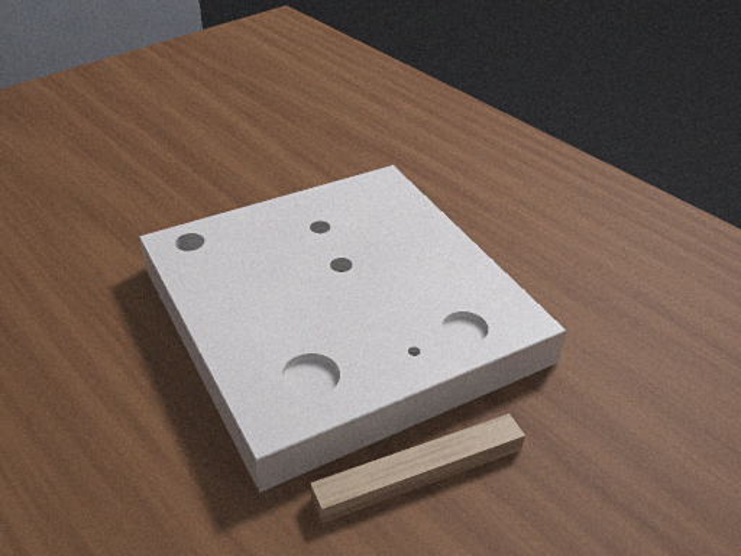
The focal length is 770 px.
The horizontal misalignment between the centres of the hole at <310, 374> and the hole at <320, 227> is 10.2 cm.
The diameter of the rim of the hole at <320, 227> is 1.1 cm.
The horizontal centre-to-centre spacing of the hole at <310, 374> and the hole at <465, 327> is 7.4 cm.
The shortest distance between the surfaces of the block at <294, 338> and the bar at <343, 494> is 1.1 cm.
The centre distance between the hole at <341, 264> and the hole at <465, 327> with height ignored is 7.1 cm.
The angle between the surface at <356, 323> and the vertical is 90 degrees.
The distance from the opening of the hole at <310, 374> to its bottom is 0.4 cm.
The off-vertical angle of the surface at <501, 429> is 90 degrees.
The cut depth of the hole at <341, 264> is 0.8 cm.
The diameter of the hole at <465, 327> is 2.1 cm.
